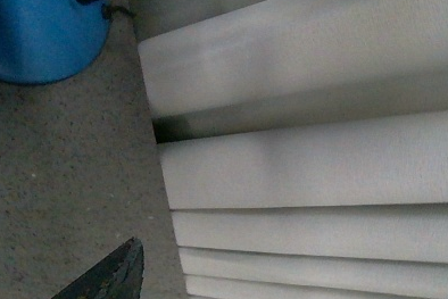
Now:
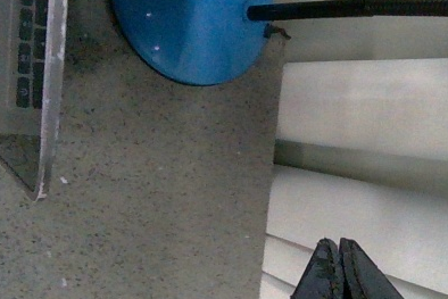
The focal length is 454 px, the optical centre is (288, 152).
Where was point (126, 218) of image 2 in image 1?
[11, 234]
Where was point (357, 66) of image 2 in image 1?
[203, 24]
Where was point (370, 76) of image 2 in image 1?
[216, 30]
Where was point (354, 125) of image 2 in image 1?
[216, 81]
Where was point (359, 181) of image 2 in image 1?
[239, 132]
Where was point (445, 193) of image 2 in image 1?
[314, 119]
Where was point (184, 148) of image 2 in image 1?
[54, 148]
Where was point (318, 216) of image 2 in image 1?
[210, 176]
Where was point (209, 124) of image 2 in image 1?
[74, 119]
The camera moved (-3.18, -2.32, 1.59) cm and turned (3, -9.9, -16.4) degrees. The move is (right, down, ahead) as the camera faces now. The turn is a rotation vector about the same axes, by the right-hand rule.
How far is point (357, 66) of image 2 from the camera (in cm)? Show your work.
In image 1: (203, 24)
Lens distortion: small
With the camera's turn undone = (203, 24) rotated by (-3, 9.9, 16.4) degrees = (317, 43)
Disparity in x = 317 - 357 = -40 px
Pixels from centre = 317 - 288 = 29 px
Depth = (focal length × move right - pixels from centre × move ahead) / disparity = (454 × (-3.18) - 29 × 1.59) / (-40) = (-1443.72 - 46.11) / (-40) = -1489.83 / (-40) = 37.2 cm
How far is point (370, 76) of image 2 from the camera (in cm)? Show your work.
In image 1: (216, 30)
Lens distortion: small
With the camera's turn undone = (216, 30) rotated by (-3, 9.9, 16.4) degrees = (328, 52)
Disparity in x = 328 - 370 = -42 px
Pixels from centre = 328 - 288 = 40 px
Depth = (focal length × move right - pixels from centre × move ahead) / disparity = (454 × (-3.18) - 40 × 1.59) / (-42) = (-1443.72 - 63.6) / (-42) = -1507.32 / (-42) = 35.9 cm
